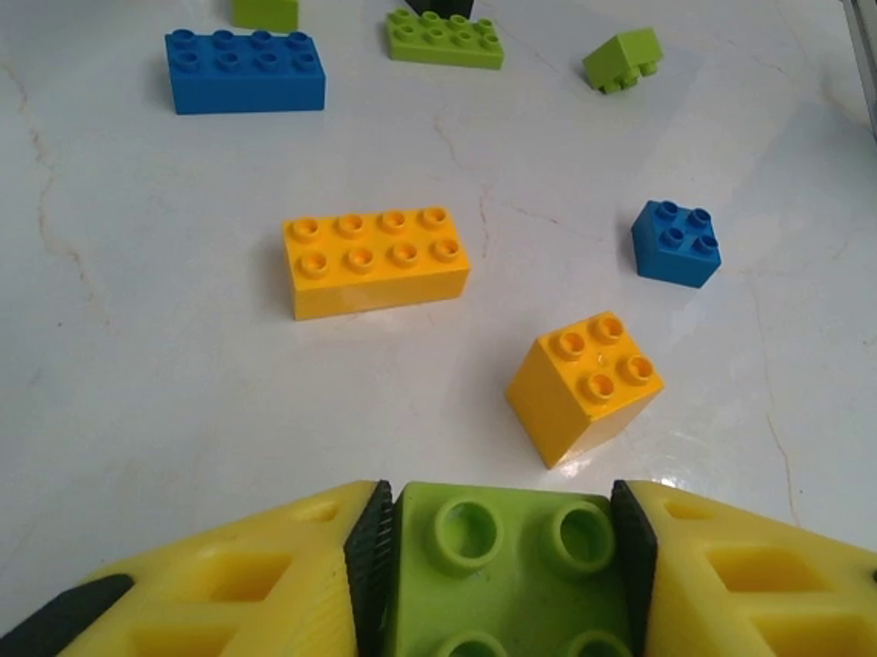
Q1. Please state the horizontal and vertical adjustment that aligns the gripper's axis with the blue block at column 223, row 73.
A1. You'd move 11.8cm to the left and 4.3cm up.

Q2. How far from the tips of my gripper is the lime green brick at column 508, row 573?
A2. About 1.5cm straight-line.

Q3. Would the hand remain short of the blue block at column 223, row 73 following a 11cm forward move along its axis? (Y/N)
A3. Y

